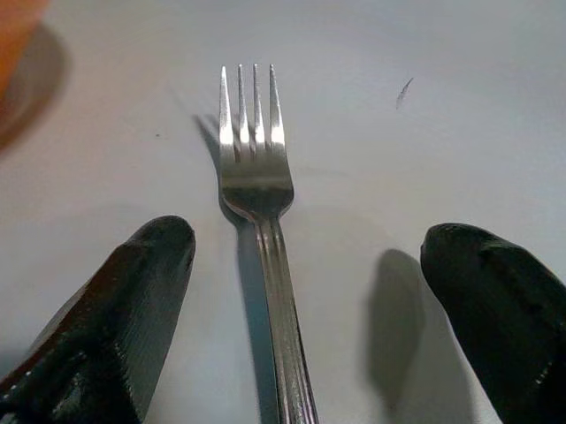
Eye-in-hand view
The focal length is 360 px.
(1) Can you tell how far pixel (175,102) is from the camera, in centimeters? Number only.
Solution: 14
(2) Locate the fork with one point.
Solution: (258,202)
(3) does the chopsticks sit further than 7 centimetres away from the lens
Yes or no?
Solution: not in this picture
